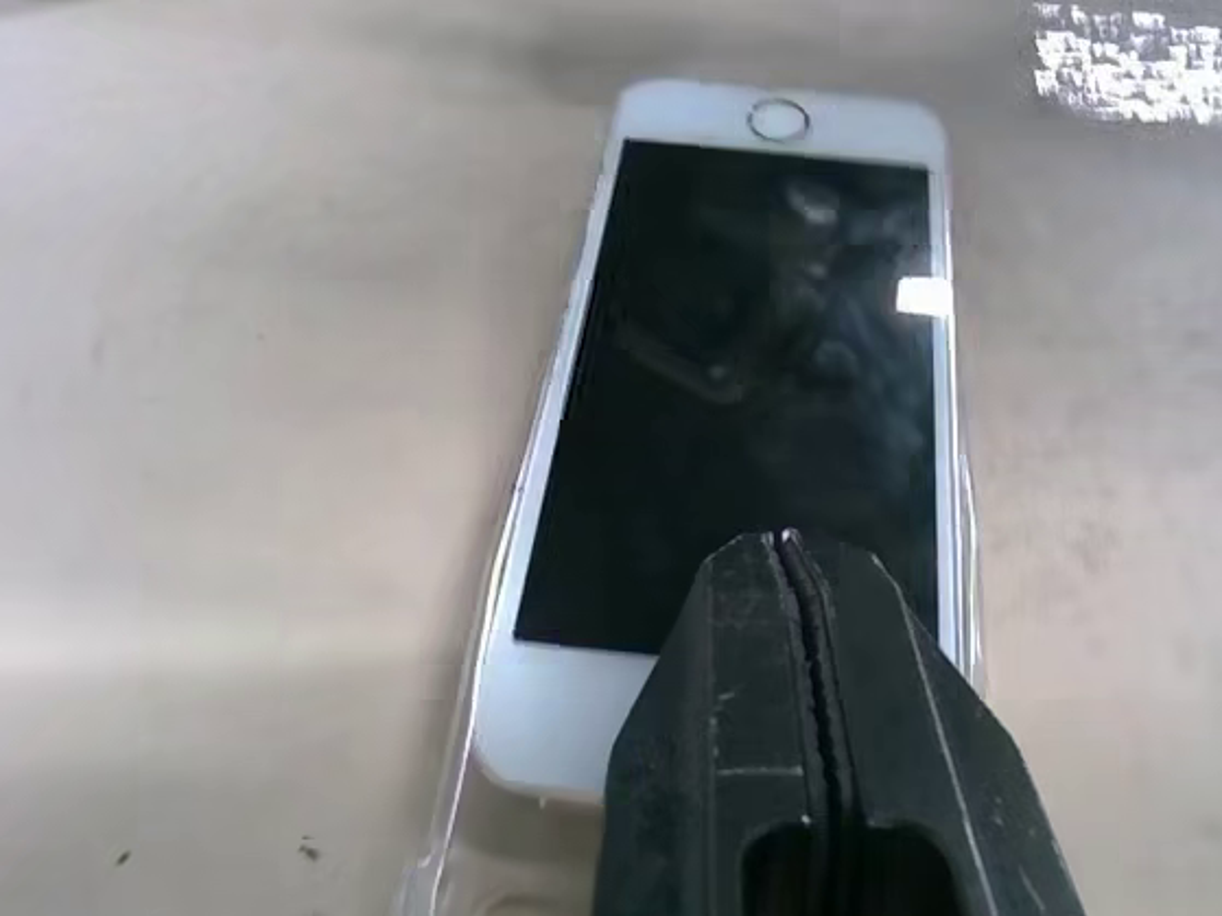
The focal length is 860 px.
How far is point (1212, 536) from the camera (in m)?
0.116
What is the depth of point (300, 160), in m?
0.152
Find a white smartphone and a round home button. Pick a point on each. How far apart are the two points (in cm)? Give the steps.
White smartphone: at (755, 370), depth ≈ 12.3 cm
Round home button: at (779, 121), depth ≈ 14.9 cm
Difference across the image ≈ 4.9 cm
Depth difference = 14.9 - 12.3 = 2.6 cm
Total distance = √(difference across the image² + depth difference²) = √(4.9² + 2.6²) = 5.5 cm
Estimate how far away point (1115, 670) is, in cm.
10.5
